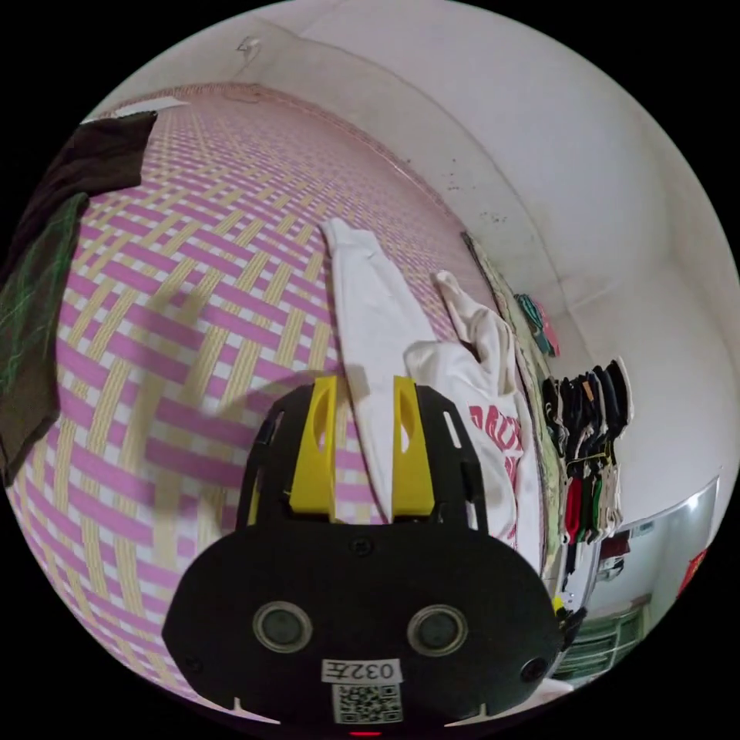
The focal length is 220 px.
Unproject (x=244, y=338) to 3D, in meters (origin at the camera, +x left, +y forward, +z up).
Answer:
(0.093, 0.142, 0.029)

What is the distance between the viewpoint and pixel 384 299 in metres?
0.276

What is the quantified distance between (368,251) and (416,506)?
338 millimetres

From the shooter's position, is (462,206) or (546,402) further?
(462,206)

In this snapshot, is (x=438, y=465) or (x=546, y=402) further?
(x=546, y=402)

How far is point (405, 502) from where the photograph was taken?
0.206 ft

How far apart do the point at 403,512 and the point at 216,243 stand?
245mm

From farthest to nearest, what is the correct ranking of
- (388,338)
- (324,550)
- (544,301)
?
1. (544,301)
2. (388,338)
3. (324,550)

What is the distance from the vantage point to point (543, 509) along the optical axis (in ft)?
1.725

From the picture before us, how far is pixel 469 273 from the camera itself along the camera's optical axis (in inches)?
31.66

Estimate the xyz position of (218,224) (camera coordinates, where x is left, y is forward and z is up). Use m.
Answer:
(0.156, 0.153, 0.156)

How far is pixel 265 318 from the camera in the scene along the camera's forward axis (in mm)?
159

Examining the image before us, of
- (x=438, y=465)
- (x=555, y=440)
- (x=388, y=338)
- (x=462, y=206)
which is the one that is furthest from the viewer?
(x=462, y=206)

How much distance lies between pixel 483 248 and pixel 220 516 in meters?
1.916

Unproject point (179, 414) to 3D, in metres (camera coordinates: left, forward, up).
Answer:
(0.113, 0.097, -0.021)

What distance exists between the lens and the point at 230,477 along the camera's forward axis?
0.341 feet

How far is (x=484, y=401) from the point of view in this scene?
34.2 cm

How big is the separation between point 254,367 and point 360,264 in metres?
0.205

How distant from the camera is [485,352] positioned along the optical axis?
1.265 feet

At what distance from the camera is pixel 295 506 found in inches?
2.38

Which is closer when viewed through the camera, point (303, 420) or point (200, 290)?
point (303, 420)

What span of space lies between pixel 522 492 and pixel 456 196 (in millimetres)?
1640

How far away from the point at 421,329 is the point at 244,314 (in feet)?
0.764
